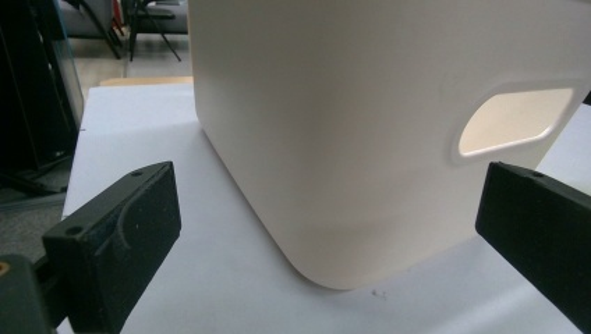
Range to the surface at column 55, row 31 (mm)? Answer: About 1246 mm
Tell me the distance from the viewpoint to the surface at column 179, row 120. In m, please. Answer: About 0.322 m
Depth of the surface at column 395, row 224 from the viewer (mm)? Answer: About 133 mm
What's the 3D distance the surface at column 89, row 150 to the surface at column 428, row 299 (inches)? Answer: About 11.0 in
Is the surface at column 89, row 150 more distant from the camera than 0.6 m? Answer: No
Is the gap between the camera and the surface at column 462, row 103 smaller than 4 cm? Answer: No
